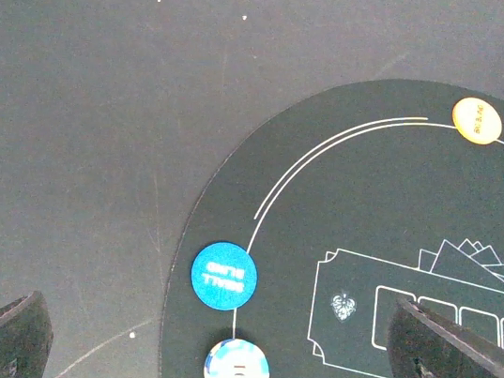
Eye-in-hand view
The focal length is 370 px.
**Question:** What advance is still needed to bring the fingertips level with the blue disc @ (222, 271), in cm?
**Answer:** Still 14.6 centimetres.

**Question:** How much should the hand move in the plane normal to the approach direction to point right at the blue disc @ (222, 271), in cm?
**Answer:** Move 0.1 centimetres right and 9.8 centimetres down.

